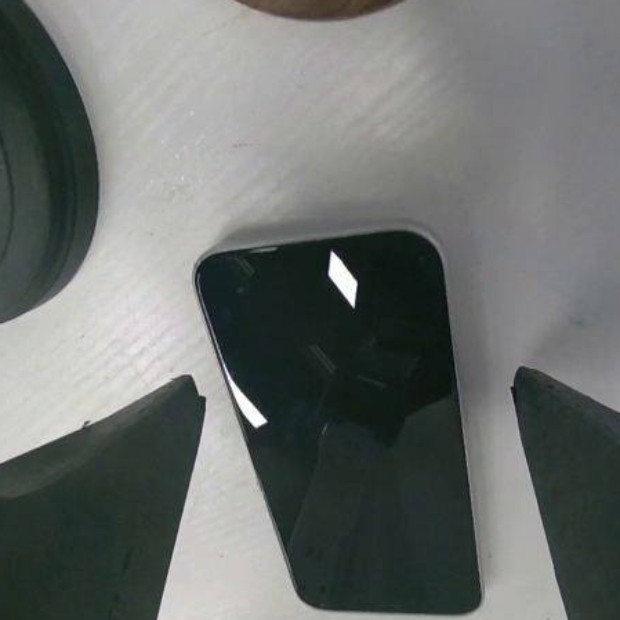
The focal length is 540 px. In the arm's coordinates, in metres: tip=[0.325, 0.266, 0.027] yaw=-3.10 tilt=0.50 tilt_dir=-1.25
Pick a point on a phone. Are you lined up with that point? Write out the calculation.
Phone: pixel (330, 334)
Where the gripper would land: (360, 375)
Gap right in the image ≈ -0.008 m
Gap up in the image ≈ 0.012 m
Image right, in the arm's axes = (cos(yaw), sin(yaw)) = (cos(-3.10), sin(-3.10)) = (-0.999, -0.042)
Image up, in the arm's axes = (-sin(yaw), cos(yaw)) = (0.042, -0.999)
Move = gap right × image right + gap up × image up = -0.008 × (-0.999, -0.042) + 0.012 × (0.042, -0.999) = (0.008, -0.012) m
New position = tip + move = (0.325, 0.266) + (0.008, -0.012) = (0.333, 0.254) m
Distance to move = √(0.008² + (-0.012)²) = 0.014 m
Lined up (within 0.02 m)? 0.014 < 0.02, so yes
